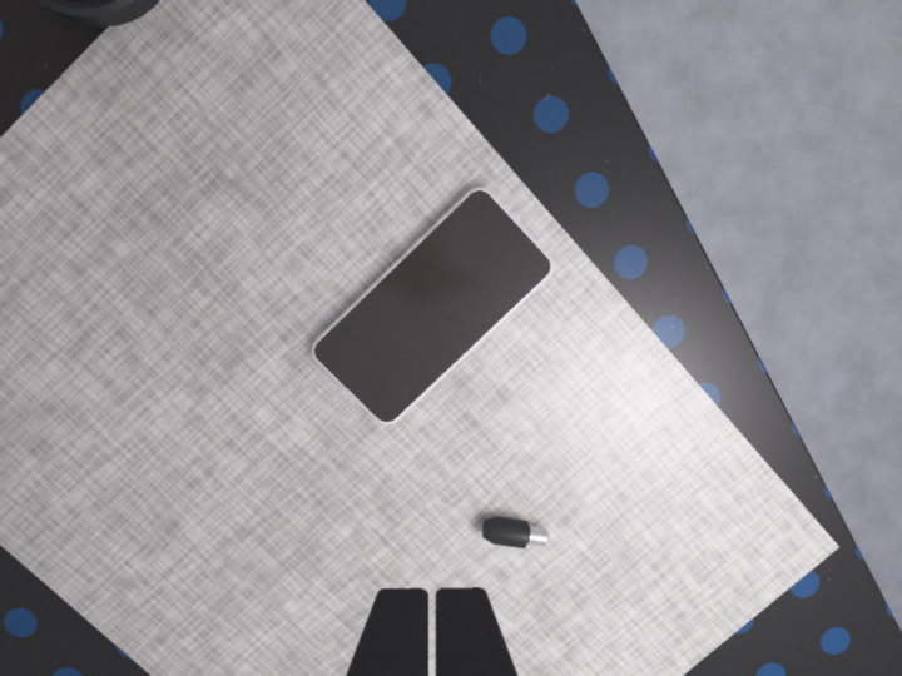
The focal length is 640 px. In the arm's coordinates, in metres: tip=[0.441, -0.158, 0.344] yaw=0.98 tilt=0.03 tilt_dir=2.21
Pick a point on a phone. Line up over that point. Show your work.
Phone: at (432, 306)
Going straight down, the gripper lands at: (427, 323)
Offset right in the image ≈ 0.004 m
Offset up in the image ≈ 0.011 m
Image right, in the arm's axes = (cos(yaw), sin(yaw)) = (cos(0.98), sin(0.98)) = (0.557, 0.830)
Image up, in the arm's axes = (-sin(yaw), cos(yaw)) = (-0.830, 0.557)
Move = offset right · image right + offset up · image up = 0.004 · (0.557, 0.830) + 0.011 · (-0.830, 0.557) = (-0.007, 0.009) m
New position = tip + move = (0.441, -0.158) + (-0.007, 0.009) = (0.434, -0.149) m
Length of the move = √((-0.007)² + 0.009²) = 0.011 m
Already lined up (within 0.02 m)? 0.011 < 0.02, so yes
